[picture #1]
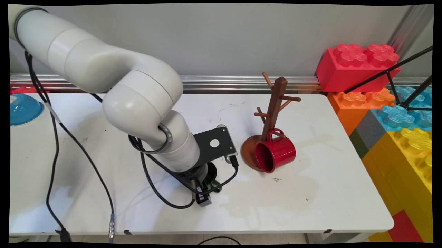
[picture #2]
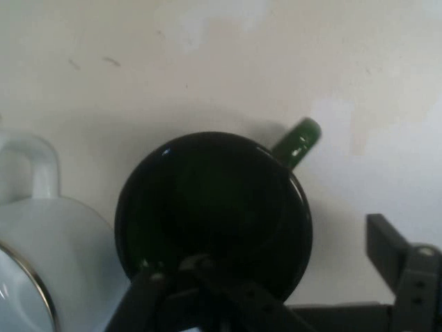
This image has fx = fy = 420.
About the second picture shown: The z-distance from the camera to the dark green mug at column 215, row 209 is 21.6 cm.
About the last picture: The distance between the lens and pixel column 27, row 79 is 28.0 cm.
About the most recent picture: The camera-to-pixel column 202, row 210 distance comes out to 21.7 cm.
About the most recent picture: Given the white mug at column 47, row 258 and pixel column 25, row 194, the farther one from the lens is pixel column 25, row 194.
